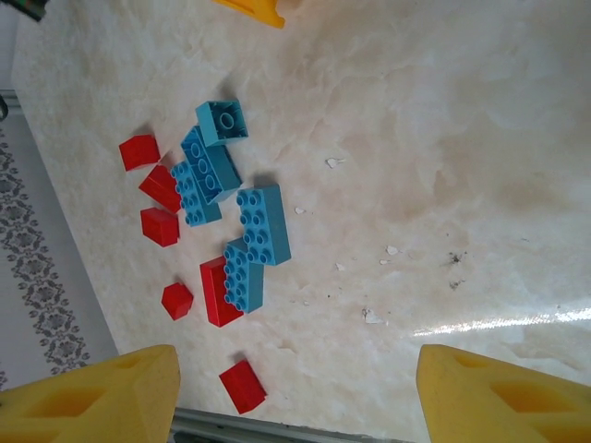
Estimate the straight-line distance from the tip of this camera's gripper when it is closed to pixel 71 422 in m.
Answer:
0.051

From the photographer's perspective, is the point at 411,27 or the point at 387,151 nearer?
the point at 411,27

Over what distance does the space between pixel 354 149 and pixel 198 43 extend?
0.602 feet

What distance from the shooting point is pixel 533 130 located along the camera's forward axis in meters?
0.171

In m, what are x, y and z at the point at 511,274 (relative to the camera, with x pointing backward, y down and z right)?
(-0.194, 0.026, 0.116)

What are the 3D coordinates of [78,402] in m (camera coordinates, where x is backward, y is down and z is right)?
(-0.071, 0.035, -0.043)

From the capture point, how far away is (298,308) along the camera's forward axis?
0.318 metres

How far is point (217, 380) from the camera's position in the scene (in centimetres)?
45.9

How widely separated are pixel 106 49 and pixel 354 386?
461mm

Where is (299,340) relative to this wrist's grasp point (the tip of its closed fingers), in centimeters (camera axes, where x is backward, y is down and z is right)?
(-23.5, 6.8, 0.3)

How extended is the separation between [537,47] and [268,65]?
173mm

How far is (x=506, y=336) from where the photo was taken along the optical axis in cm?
20.4

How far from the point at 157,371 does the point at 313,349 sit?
0.255 meters

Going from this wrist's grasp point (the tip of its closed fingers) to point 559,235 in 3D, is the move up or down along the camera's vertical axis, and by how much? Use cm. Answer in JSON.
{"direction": "up", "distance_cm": 3.0}

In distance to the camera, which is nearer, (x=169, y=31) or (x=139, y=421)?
(x=139, y=421)

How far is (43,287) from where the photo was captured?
732 millimetres

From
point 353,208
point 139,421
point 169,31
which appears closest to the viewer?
point 139,421

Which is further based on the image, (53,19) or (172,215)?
(53,19)

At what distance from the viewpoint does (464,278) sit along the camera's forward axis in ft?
0.694

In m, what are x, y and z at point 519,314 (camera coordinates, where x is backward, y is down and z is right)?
(-0.196, 0.048, 0.122)

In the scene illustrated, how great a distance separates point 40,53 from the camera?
590 mm

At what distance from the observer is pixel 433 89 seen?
19.6 cm

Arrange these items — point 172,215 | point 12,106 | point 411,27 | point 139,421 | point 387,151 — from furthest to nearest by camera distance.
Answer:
point 12,106 → point 172,215 → point 387,151 → point 411,27 → point 139,421

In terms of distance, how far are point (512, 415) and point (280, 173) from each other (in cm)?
24.8

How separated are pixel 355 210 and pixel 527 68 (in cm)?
12.5

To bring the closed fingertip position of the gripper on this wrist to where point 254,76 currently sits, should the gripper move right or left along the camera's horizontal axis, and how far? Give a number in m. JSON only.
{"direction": "left", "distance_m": 0.033}

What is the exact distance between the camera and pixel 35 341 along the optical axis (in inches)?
27.44
